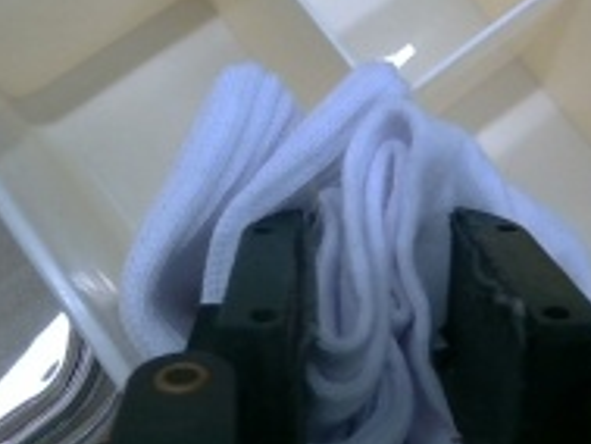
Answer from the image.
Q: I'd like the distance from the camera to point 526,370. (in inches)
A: 2.8
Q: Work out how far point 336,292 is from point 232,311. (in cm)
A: 2.0
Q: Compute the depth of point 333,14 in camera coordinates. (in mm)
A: 176
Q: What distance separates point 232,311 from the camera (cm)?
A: 7.4
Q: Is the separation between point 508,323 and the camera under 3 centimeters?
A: no
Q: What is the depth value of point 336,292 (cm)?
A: 9.0
